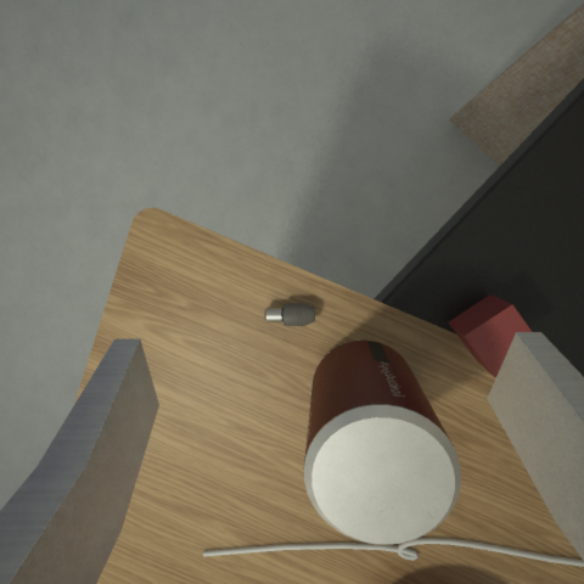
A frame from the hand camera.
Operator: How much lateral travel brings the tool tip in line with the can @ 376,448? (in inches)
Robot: right: 1.3 inches
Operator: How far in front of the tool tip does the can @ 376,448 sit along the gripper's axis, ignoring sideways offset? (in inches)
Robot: ~1.8 inches
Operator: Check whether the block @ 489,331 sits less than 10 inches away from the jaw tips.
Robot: yes
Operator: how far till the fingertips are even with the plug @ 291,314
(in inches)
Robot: ~6.0 inches
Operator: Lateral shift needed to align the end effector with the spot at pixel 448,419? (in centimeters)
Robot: right: 11.3 centimeters
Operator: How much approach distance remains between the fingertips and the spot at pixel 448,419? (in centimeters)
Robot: ~11.9 centimeters
